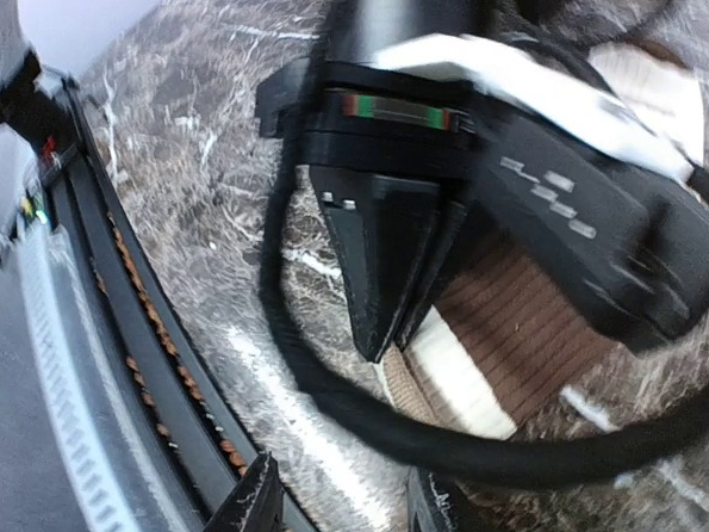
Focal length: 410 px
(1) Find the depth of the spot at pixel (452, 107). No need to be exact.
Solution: I'd say 11 cm.
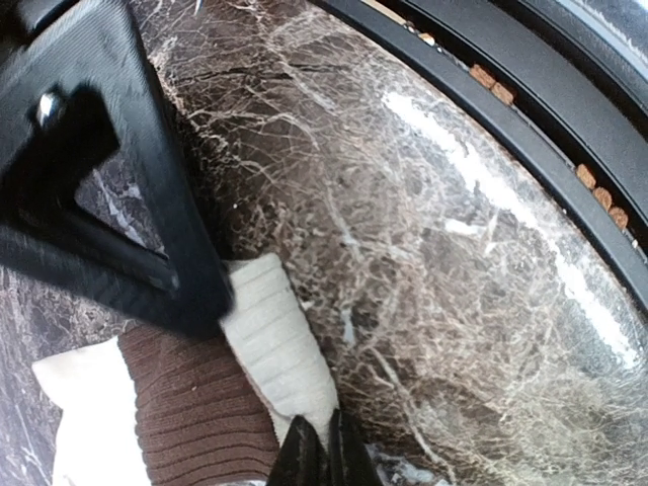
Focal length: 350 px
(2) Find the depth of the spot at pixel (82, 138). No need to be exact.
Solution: I'd say 9 cm.
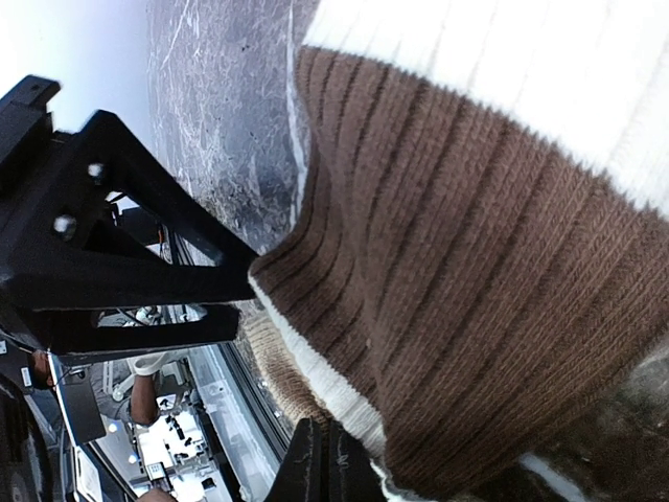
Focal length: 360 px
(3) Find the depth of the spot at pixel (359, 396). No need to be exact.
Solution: I'd say 7 cm.
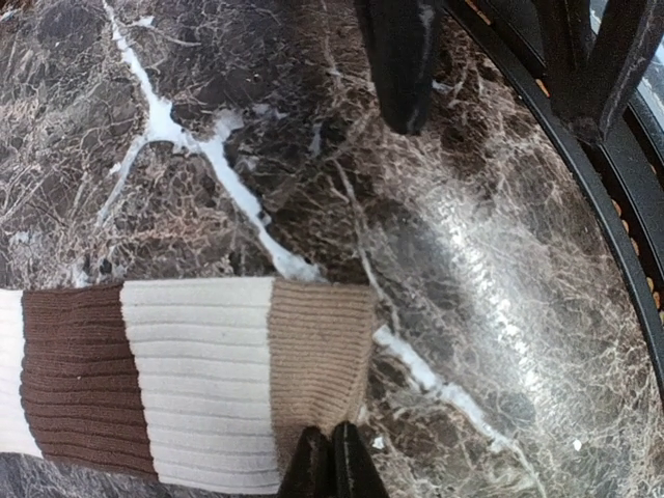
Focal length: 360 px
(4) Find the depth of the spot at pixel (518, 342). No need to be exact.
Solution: I'd say 9 cm.
